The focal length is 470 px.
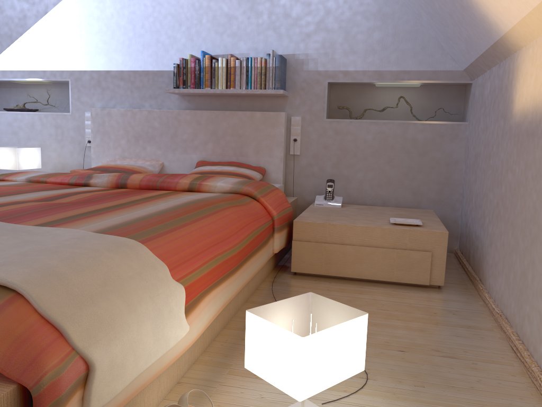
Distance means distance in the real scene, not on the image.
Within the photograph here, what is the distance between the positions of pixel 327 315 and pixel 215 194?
1.33 meters

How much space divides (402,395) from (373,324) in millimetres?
584

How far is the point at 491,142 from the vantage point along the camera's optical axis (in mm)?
2572

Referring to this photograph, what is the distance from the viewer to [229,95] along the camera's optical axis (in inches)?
143

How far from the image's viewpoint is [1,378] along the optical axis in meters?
0.86

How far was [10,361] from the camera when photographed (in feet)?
2.76

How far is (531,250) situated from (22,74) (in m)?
4.13

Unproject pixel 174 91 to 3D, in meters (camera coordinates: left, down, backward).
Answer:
(0.73, -0.85, -3.56)

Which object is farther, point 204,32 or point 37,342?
point 204,32

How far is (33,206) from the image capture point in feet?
6.20

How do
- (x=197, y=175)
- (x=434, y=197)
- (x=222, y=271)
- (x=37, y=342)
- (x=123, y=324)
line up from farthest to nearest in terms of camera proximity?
(x=434, y=197) > (x=197, y=175) > (x=222, y=271) > (x=123, y=324) > (x=37, y=342)

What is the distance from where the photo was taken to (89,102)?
13.1 feet

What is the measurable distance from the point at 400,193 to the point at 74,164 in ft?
9.05

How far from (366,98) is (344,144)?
49 cm

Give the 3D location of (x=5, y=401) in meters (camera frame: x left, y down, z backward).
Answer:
(0.46, 0.34, -0.81)

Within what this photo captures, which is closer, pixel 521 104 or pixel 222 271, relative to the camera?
pixel 222 271

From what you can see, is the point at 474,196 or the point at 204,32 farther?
the point at 204,32

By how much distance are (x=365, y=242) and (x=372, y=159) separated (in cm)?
103

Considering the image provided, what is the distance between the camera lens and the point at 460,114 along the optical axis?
3606mm

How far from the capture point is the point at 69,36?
13.0 ft

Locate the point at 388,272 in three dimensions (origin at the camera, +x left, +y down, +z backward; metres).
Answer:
(-0.66, 0.39, -2.64)

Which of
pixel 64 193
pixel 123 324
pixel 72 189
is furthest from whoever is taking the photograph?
pixel 72 189

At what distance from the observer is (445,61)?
3305 mm
